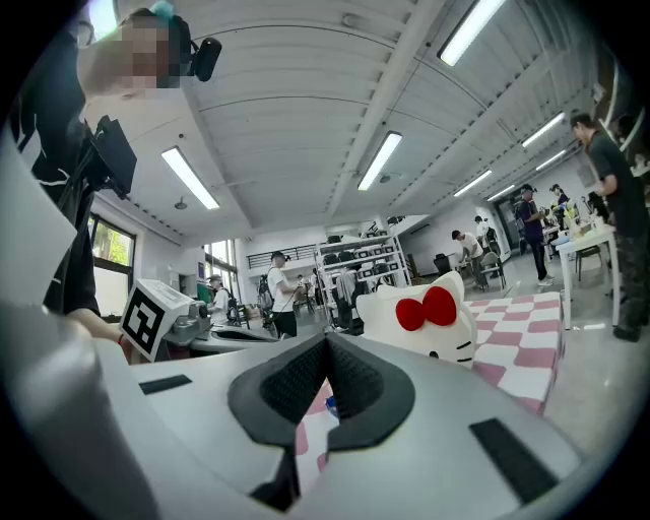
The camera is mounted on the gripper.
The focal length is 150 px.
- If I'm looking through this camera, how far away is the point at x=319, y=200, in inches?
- 132.8 in
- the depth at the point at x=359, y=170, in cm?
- 256.9 cm
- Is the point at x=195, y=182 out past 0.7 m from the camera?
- yes
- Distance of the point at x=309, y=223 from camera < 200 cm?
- no
